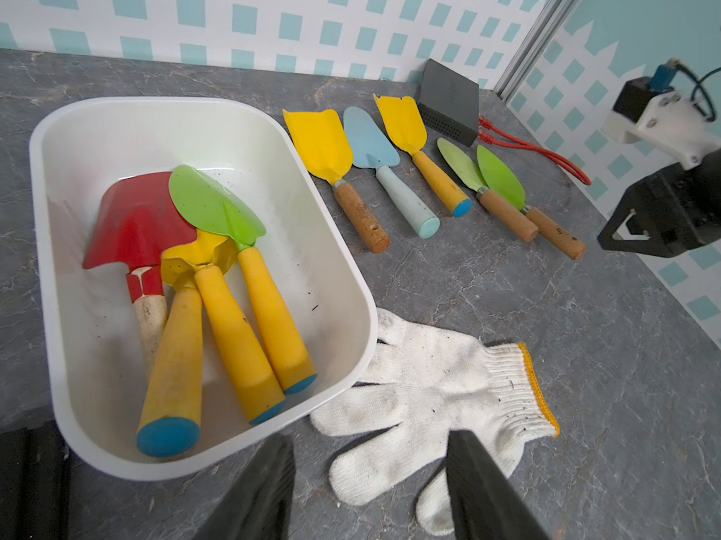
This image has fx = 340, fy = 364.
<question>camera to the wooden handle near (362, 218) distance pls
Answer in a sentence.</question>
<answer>In camera coordinates, the wooden handle near (362, 218) has a depth of 32.1 centimetres.</answer>
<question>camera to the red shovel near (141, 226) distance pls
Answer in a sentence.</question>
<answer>In camera coordinates, the red shovel near (141, 226) has a depth of 23.2 centimetres.</answer>
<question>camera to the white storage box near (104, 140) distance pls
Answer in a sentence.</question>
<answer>In camera coordinates, the white storage box near (104, 140) has a depth of 24.6 centimetres.</answer>
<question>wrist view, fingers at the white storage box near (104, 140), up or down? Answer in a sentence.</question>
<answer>As shown by the wrist cam, the gripper reaches the white storage box near (104, 140) in aim by moving up.</answer>
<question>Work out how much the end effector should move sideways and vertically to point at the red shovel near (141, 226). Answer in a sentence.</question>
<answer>The horizontal and vertical correction to target the red shovel near (141, 226) is 15.5 centimetres left and 0.4 centimetres up.</answer>
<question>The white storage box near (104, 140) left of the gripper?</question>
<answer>Yes.</answer>
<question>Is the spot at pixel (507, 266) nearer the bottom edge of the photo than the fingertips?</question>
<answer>No.</answer>
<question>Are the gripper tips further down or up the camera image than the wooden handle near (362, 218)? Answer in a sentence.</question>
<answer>In the camera image, the gripper tips appear further down.</answer>
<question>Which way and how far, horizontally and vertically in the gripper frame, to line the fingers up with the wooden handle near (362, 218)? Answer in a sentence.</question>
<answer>To line the gripper up with the wooden handle near (362, 218) in its own frame, it should move 0.3 centimetres left and 2.2 centimetres down.</answer>
